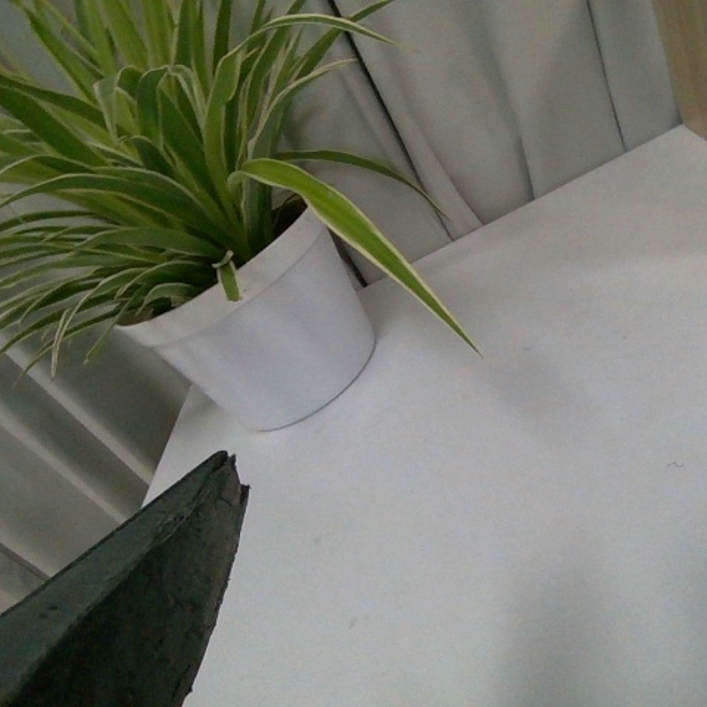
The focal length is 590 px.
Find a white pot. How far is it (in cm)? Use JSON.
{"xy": [274, 354], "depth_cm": 42.1}
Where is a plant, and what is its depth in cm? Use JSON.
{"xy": [159, 155], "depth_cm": 32.6}
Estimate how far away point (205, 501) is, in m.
0.083
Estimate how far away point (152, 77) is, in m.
0.282
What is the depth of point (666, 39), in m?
0.488
